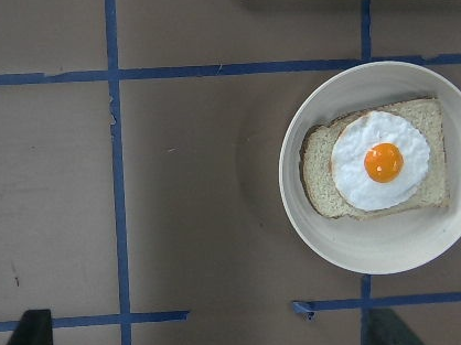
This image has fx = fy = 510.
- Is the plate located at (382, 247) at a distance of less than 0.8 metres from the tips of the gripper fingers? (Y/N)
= Y
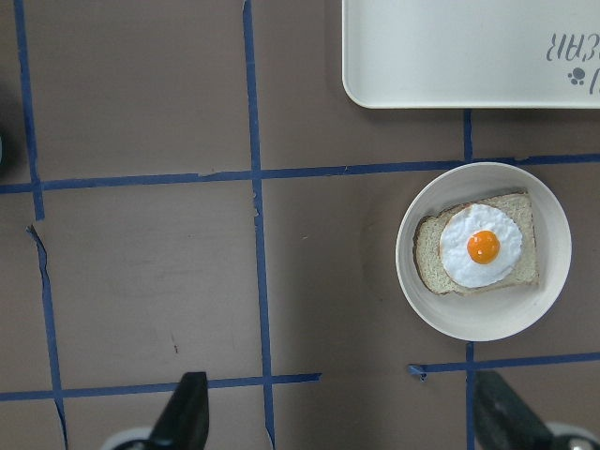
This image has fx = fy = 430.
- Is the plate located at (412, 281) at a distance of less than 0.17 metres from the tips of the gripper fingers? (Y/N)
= N
